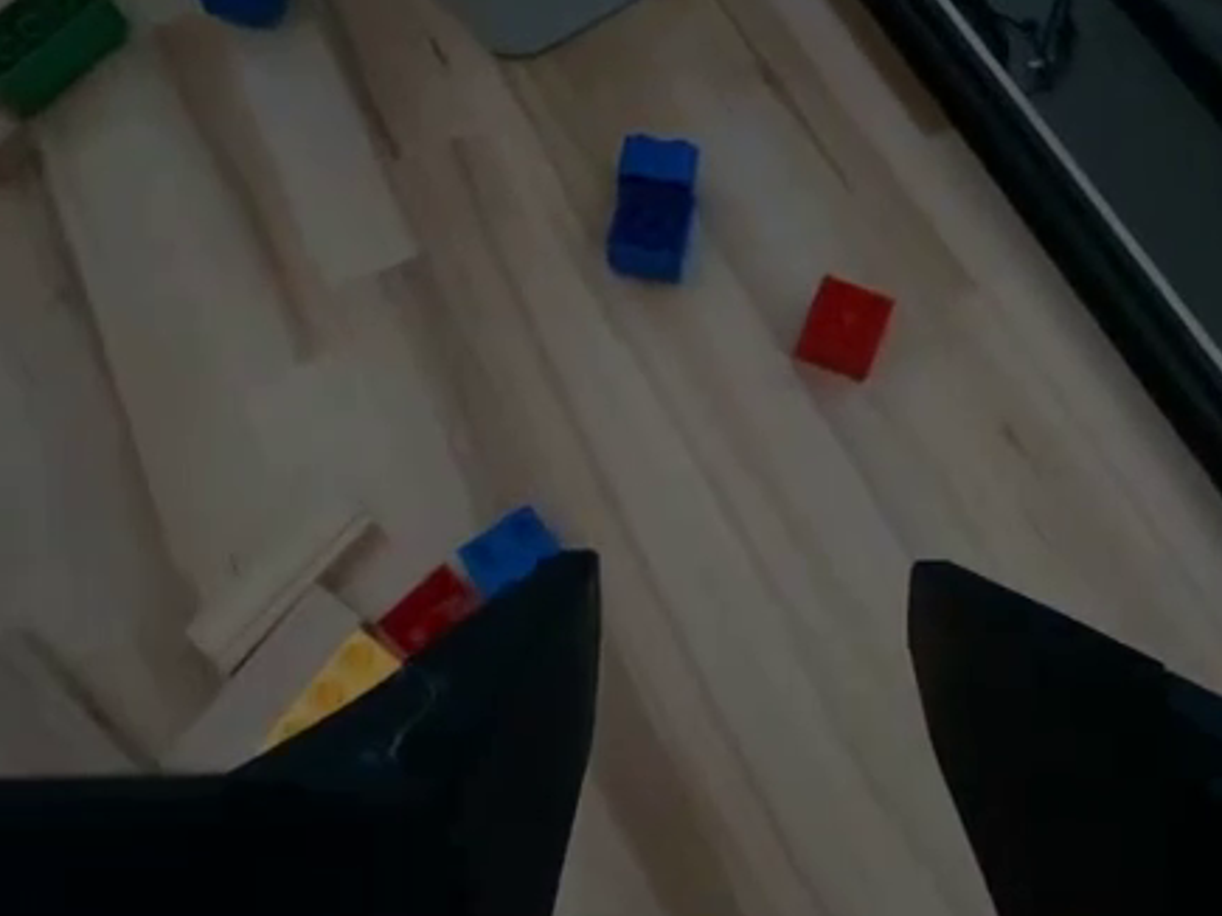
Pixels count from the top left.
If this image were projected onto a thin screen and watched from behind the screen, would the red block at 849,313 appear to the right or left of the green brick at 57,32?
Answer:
left
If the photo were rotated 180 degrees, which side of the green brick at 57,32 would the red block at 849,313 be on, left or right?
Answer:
left
